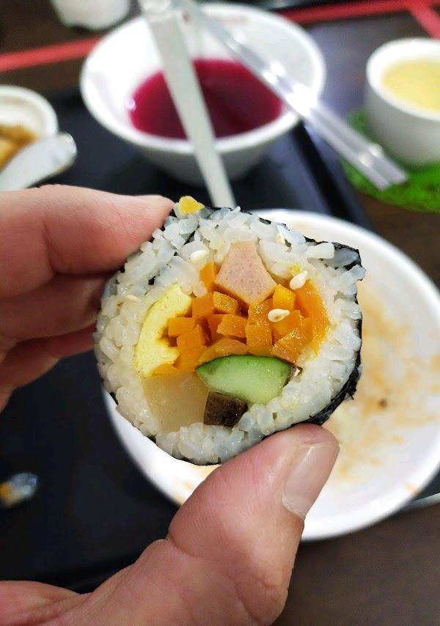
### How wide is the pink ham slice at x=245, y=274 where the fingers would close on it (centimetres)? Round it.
1 centimetre

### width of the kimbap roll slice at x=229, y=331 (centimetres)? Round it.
5 centimetres

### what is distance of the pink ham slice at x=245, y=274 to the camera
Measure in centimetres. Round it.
15 centimetres

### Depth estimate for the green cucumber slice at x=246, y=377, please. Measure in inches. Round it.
6 inches

